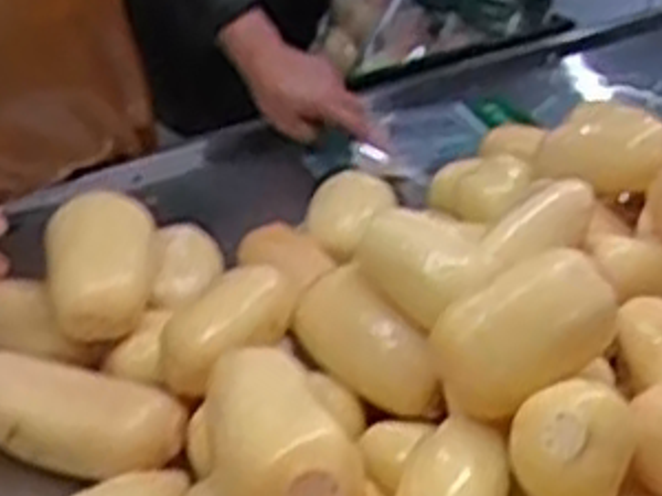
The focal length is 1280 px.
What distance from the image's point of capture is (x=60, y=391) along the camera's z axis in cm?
85.8

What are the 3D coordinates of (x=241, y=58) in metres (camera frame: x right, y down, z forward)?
(-0.083, -0.178, 1.215)

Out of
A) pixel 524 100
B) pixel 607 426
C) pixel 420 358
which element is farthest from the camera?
pixel 524 100

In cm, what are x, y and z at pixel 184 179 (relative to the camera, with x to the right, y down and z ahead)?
(-13.4, -6.3, 119.0)

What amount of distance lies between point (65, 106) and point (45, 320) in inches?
10.23

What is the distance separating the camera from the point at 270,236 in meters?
1.039

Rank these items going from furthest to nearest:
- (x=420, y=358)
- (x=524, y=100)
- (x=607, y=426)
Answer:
1. (x=524, y=100)
2. (x=420, y=358)
3. (x=607, y=426)

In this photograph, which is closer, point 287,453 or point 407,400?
point 287,453

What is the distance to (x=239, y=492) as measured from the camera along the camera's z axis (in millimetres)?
731

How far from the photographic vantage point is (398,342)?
2.798 feet

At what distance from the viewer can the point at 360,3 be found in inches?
67.93

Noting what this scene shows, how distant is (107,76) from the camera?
3.704 feet

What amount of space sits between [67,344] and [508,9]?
2.533 ft

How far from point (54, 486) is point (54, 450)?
0.160 feet

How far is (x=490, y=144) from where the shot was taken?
118.5 centimetres

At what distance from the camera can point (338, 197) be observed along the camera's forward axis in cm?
109.9

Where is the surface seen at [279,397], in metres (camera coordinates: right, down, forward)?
(-0.030, 0.086, 0.743)

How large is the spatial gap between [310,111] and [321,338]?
0.383 m

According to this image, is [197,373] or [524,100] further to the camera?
[524,100]

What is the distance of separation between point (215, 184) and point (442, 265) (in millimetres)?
426

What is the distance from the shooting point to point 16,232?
3.862ft

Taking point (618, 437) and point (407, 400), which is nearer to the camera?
point (618, 437)
